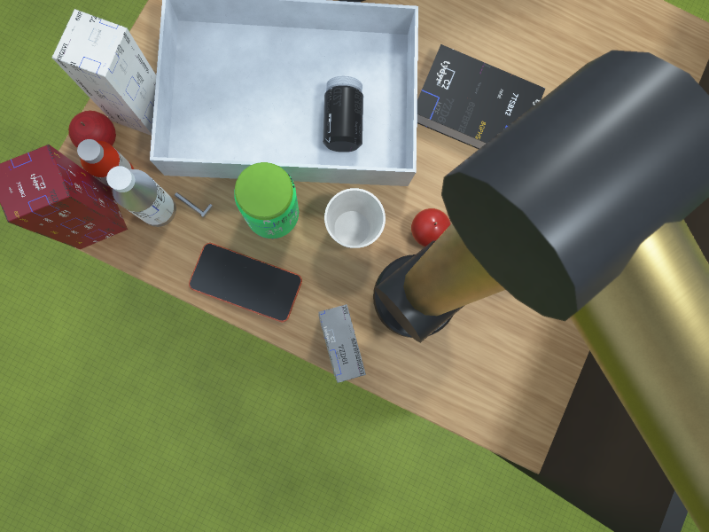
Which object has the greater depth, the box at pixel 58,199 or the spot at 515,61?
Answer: the spot at 515,61
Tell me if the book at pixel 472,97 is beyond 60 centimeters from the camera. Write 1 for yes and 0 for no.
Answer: 1
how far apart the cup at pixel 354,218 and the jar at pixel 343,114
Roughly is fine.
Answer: 16 centimeters
